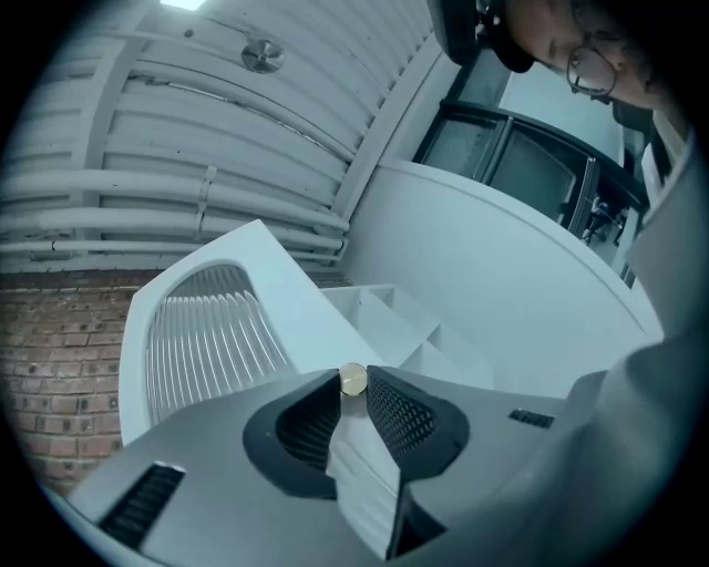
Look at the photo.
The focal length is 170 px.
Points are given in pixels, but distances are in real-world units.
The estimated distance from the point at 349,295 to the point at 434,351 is 373 mm.
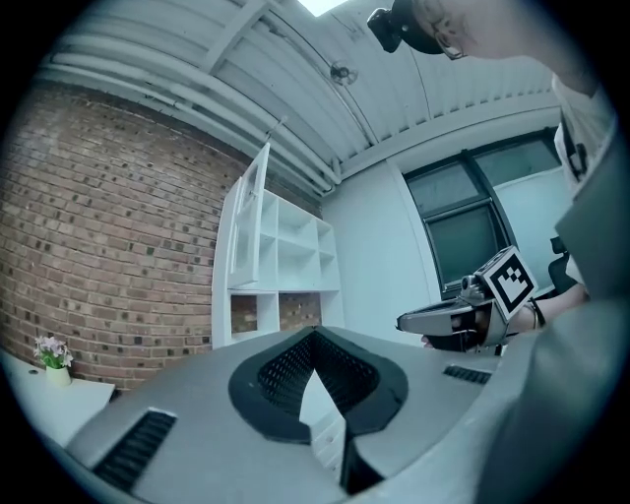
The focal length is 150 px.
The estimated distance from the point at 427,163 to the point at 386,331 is 2051 mm.
